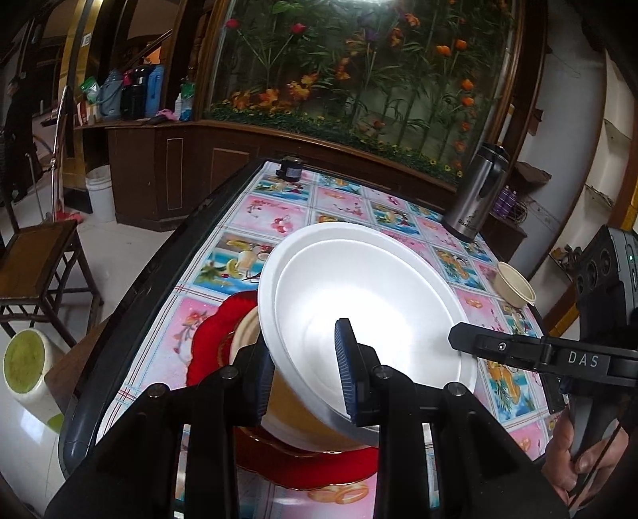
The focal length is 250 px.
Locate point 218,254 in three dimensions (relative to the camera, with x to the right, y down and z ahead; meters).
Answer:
(-0.127, -0.010, 0.340)

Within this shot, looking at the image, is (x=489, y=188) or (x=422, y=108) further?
(x=422, y=108)

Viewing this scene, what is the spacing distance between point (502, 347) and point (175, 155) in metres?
1.599

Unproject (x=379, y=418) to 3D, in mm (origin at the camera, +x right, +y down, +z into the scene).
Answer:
(24, 51, 66)

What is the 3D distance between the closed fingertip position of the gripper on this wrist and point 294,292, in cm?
2.2

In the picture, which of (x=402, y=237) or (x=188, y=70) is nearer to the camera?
(x=402, y=237)

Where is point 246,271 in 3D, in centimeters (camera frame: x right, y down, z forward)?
(-8.2, 1.3, 32.9)

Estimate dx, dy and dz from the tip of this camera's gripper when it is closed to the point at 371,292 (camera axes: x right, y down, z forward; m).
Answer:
(0.049, -0.012, 0.049)

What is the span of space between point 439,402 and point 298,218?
433 millimetres

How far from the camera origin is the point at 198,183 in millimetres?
1406

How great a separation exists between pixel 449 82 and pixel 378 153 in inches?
27.94

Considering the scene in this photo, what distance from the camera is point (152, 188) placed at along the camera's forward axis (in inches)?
49.57

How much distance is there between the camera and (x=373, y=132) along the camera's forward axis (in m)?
1.272

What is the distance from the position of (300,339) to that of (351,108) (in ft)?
4.693

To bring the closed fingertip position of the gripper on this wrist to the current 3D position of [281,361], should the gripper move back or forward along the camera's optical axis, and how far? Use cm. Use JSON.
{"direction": "back", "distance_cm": 3.9}

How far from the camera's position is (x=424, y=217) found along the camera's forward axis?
679 millimetres

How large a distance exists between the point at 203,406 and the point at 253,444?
118 mm

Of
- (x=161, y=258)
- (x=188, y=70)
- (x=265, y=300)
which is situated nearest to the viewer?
(x=265, y=300)

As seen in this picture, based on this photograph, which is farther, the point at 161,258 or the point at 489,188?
the point at 489,188

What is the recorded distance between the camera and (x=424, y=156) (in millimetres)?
1330

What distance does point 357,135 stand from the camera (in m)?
1.287

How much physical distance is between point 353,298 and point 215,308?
6.76 inches

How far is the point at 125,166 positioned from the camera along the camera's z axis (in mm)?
1161

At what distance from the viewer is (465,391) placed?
6.1cm

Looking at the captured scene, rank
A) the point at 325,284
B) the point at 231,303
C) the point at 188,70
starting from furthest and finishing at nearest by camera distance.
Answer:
the point at 188,70, the point at 231,303, the point at 325,284

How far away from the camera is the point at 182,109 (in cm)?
110.7

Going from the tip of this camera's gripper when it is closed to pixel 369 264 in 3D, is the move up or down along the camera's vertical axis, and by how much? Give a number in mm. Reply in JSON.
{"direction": "up", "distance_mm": 33}
